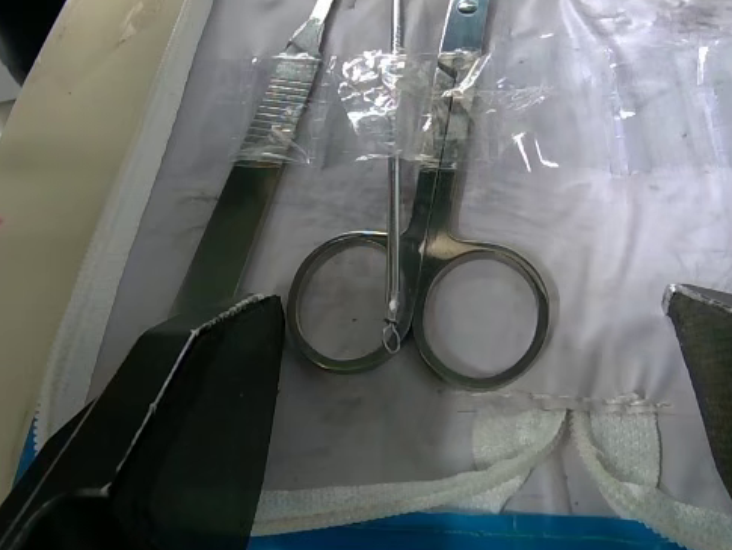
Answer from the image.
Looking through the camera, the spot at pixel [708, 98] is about 0.119 m away.
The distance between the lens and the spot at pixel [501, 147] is 0.122 m.
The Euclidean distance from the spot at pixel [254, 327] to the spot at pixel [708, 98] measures 0.105 m.
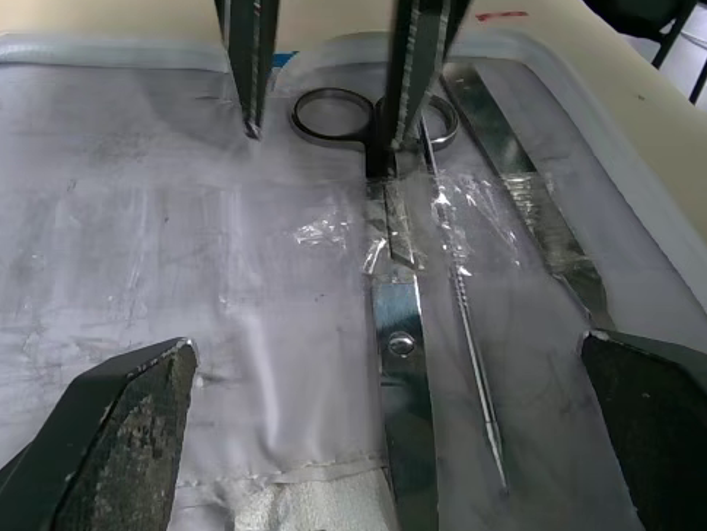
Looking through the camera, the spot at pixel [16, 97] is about 0.168 m away.
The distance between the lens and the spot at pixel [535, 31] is 0.217 m.
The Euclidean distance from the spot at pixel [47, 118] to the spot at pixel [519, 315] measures 0.137 m.
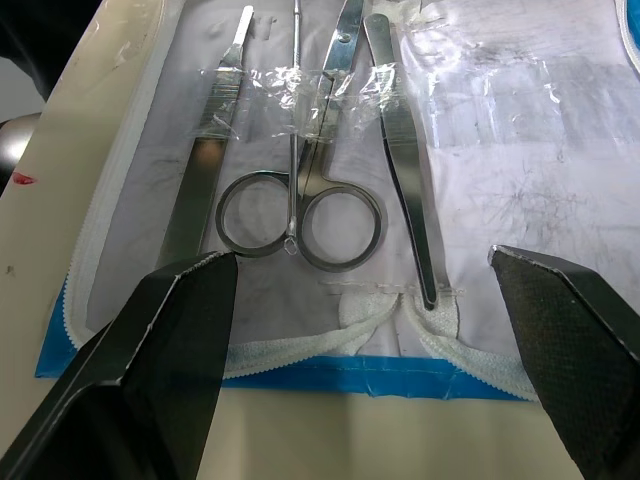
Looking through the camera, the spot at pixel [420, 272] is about 0.099 m away.
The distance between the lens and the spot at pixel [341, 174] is 0.122 m.
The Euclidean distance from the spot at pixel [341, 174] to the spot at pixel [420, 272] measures 0.041 m.
